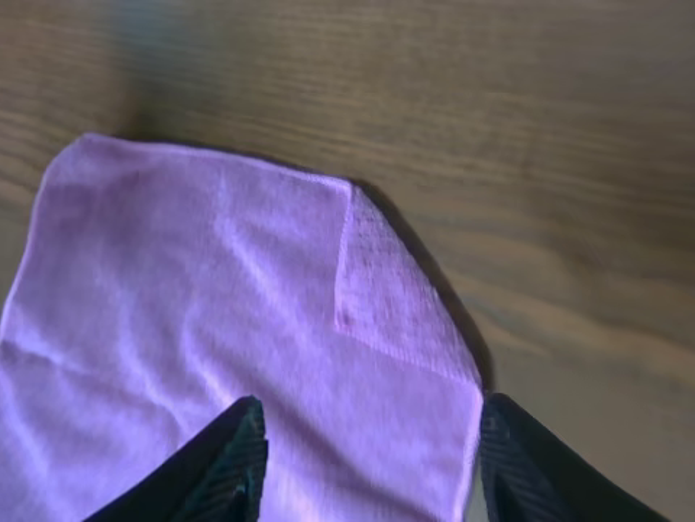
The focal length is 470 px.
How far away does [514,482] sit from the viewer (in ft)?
0.244

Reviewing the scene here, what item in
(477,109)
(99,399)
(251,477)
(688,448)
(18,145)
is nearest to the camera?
(251,477)

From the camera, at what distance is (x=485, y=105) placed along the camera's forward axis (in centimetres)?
24.3

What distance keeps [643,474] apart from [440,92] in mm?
207

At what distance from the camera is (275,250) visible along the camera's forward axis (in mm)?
264

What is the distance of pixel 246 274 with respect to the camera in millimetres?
267

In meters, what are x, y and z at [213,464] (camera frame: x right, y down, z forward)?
(-0.019, 0.029, 0.067)

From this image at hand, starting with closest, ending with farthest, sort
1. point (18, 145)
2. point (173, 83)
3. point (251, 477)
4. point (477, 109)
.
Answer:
point (251, 477), point (477, 109), point (173, 83), point (18, 145)

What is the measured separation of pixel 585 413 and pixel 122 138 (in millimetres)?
311

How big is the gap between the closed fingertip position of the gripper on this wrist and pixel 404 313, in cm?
14.6

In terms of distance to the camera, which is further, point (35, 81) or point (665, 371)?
point (35, 81)

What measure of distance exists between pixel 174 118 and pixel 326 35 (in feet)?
0.355

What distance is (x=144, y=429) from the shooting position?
0.888 feet

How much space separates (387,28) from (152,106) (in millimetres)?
157

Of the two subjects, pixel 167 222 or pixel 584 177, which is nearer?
pixel 584 177

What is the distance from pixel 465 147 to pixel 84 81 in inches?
10.36

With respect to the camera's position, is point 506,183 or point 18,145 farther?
point 18,145

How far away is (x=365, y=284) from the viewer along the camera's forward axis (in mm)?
247

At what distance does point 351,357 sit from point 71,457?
181mm

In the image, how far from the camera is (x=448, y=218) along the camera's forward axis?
0.240 meters

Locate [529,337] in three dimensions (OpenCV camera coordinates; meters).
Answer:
(0.087, 0.036, 0.220)

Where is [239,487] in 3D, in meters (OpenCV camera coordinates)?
(-0.018, 0.039, 0.081)

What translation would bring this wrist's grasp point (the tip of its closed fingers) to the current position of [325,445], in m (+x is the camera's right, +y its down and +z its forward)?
(-0.015, 0.060, 0.145)

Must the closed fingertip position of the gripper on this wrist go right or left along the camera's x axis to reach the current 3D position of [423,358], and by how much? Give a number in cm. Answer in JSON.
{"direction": "right", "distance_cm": 3.4}

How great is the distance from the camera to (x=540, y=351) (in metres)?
0.218

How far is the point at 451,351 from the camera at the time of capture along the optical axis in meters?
0.230

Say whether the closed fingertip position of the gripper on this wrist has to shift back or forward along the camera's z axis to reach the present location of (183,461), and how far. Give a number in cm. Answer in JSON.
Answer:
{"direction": "back", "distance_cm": 2.8}
